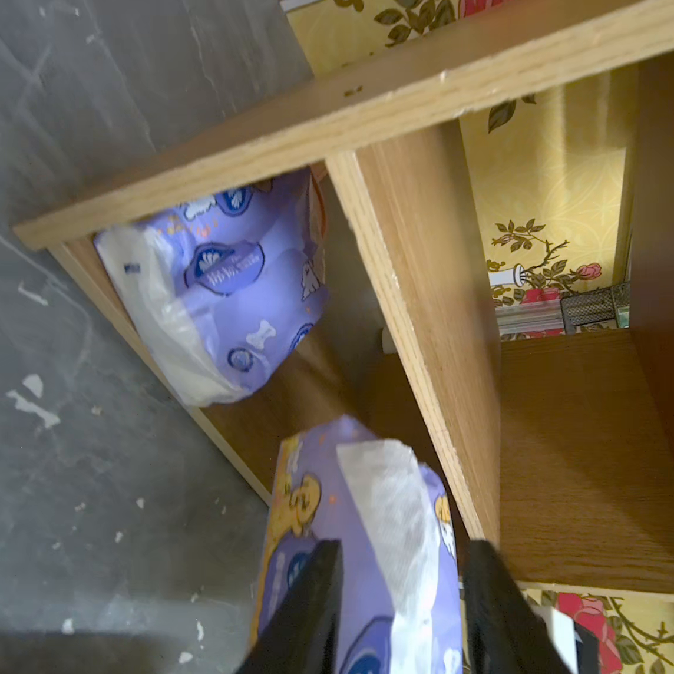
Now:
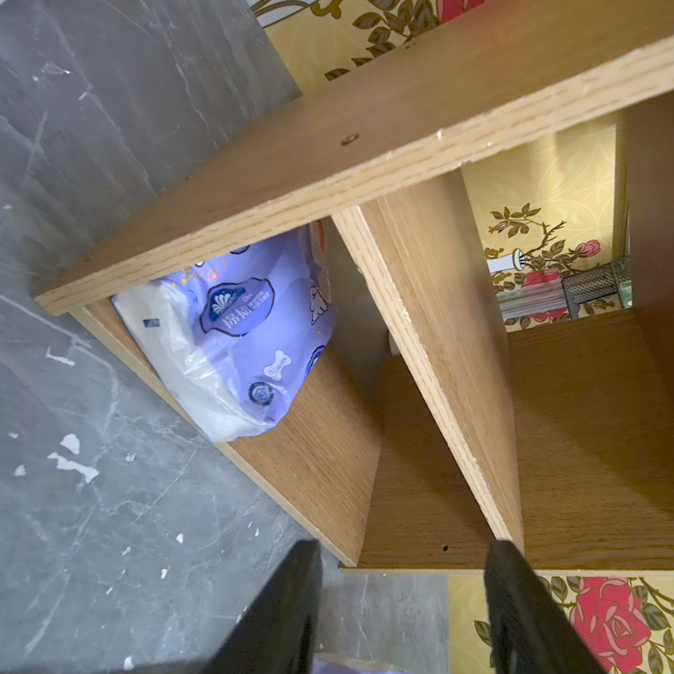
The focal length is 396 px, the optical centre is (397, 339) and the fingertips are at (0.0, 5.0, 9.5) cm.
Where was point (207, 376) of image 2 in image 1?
[185, 331]
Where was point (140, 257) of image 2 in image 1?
[124, 191]
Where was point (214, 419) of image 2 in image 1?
[188, 379]
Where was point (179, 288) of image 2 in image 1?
[165, 238]
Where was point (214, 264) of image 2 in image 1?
[206, 221]
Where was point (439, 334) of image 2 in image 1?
[429, 313]
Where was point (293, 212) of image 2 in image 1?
[285, 153]
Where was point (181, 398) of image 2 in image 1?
[155, 353]
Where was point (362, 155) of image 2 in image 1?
[361, 98]
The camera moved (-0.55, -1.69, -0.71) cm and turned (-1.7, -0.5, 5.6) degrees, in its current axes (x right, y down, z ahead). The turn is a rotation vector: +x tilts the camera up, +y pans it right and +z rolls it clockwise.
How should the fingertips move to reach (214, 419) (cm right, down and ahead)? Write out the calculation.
Match in image 1: (188, 379)
Lens distortion: small, but non-square pixels can throw off triangulation
Depth ≈ 22.1 cm
Right of the camera ≈ -10.2 cm
Down from the camera ≈ 4.2 cm
From the fingertips = (right, down, depth) - fingertips = (-10.2, 4.2, 22.1) - (0.0, 5.0, 9.5) = (-10.2, -0.8, 12.6) cm
Would closing now pinch that exact spot? no
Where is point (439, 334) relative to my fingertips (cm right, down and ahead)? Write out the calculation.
Match in image 1: (429, 313)
Lens distortion: small
Corrected for the turn = (429, 313) rotated by (1.7, 0.5, -5.6) degrees = (429, 298)
Shift in y = 298 - 334 = -36 px
Pixels from centre = 298 - 339 = -41 px
Depth = (focal length * move down - pixels from centre * move ahead) / shift = (396 * (-1.69) - (-41) * (-0.71)) / (-36) = (-669.24 - 29.11) / (-36) = -698.35 / (-36) = 19.4 cm
Right of the camera = (x - centre x) * depth / focal length = (439 - 397) * 19.4 / 396 = 2.1 cm
Down from the camera = (y - centre y) * depth / focal length = (334 - 339) * 19.4 / 396 = -0.2 cm
From the fingertips = (right, down, depth) - fingertips = (2.1, -0.2, 19.4) - (0.0, 5.0, 9.5) = (2.1, -5.2, 9.9) cm
Would closing now pinch that exact spot? no
